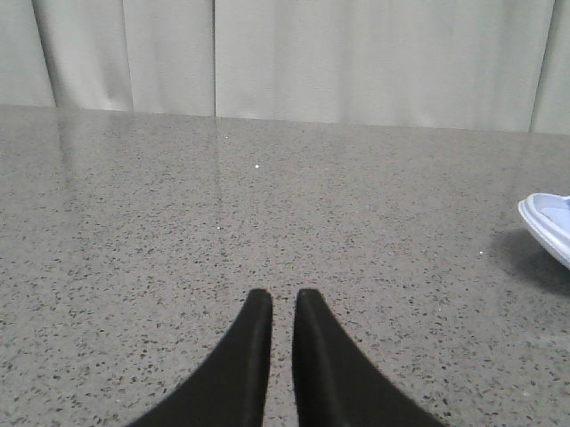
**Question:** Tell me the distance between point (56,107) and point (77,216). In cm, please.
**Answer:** approximately 38.1 cm

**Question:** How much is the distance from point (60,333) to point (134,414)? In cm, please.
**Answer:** approximately 7.0 cm

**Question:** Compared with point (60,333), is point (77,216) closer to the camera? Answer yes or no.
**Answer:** no

